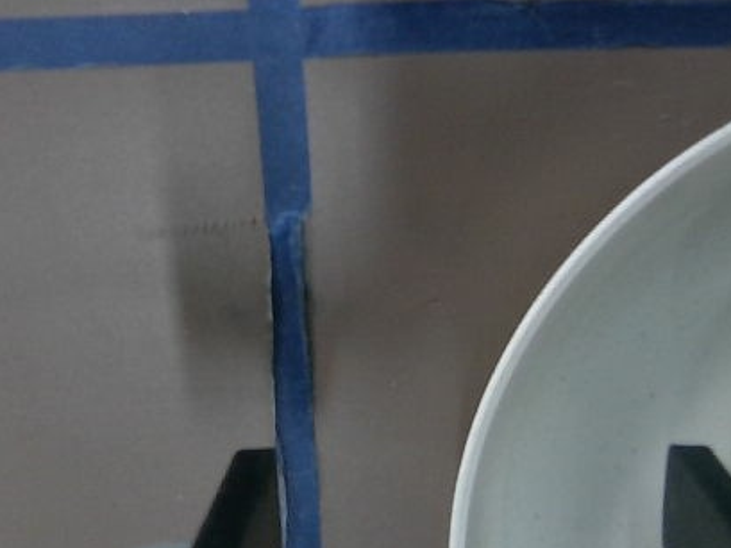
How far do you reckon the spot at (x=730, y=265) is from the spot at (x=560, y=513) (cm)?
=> 6.8cm
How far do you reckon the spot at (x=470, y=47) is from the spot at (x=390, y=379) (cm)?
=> 7.5cm
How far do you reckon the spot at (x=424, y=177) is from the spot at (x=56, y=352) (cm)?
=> 8.9cm
